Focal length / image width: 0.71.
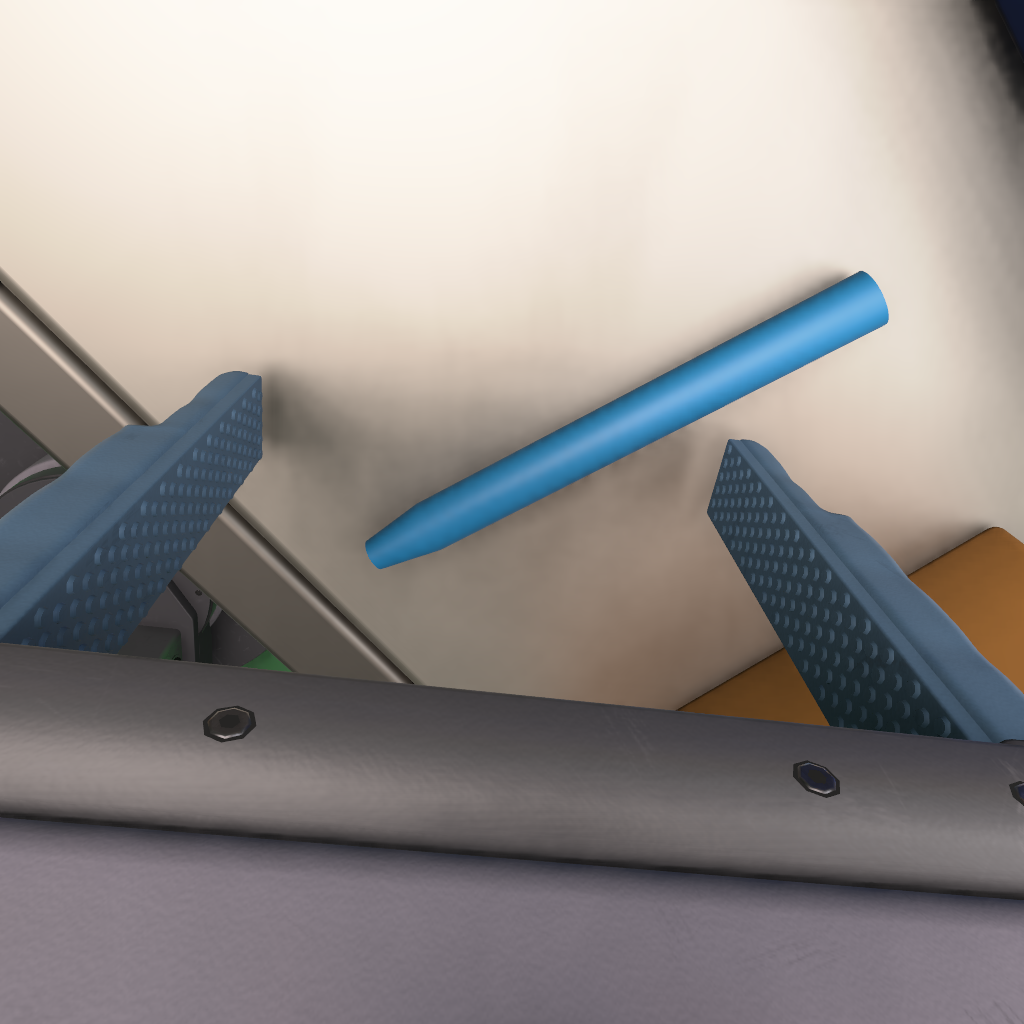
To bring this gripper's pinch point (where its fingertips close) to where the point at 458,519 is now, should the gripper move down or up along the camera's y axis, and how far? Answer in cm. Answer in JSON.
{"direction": "down", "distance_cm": 2.0}

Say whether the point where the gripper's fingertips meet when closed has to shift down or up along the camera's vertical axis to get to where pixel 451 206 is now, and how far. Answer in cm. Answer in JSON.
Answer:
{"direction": "up", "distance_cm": 6.2}

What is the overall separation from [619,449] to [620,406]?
0.01 metres

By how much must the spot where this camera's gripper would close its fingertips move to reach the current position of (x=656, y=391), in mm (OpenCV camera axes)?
(45, -15, -4)

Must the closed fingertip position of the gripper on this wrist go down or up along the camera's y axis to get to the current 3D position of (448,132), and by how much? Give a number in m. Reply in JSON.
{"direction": "up", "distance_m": 0.077}

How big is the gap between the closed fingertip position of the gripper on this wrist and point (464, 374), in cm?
2.4

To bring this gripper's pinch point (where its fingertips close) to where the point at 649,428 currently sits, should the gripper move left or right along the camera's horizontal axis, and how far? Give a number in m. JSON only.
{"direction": "right", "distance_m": 0.043}

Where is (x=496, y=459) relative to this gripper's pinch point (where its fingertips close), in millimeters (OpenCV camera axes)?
(0, 2, 18)

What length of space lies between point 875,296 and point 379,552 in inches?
6.07

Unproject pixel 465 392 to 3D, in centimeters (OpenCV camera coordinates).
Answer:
(-1.4, -3.5, 21.5)

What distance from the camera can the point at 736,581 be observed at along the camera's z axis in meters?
0.25

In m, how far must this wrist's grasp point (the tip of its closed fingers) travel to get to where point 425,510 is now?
0.03

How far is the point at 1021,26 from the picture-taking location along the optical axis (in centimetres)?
16.4

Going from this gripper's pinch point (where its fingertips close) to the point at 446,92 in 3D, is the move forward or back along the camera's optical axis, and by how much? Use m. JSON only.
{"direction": "back", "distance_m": 0.026}

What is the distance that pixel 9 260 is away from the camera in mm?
196

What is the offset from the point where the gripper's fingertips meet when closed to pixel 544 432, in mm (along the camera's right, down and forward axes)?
(14, -6, 14)

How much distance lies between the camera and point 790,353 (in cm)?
19.7

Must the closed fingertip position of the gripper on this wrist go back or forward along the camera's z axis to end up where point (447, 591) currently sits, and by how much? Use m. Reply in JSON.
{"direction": "forward", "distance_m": 0.038}

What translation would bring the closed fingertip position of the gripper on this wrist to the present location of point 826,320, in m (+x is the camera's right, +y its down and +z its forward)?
(0.087, -0.032, -0.014)
